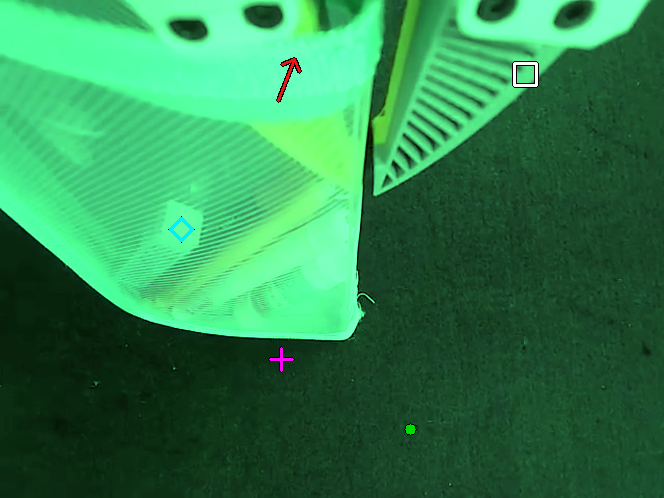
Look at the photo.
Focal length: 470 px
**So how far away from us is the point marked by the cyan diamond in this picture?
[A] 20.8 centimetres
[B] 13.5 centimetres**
[A]

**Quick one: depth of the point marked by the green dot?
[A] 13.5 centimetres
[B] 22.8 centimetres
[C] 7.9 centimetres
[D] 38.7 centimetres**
[B]

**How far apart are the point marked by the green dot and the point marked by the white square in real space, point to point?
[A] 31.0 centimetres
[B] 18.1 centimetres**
[B]

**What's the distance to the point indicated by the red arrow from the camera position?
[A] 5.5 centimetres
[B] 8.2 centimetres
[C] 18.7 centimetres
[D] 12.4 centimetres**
[B]

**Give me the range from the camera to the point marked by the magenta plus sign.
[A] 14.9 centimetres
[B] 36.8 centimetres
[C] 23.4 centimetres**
[C]

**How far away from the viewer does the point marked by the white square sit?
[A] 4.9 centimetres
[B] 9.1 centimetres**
[B]

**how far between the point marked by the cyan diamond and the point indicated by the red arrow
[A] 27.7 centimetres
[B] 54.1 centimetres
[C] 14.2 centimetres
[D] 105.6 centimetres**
[C]

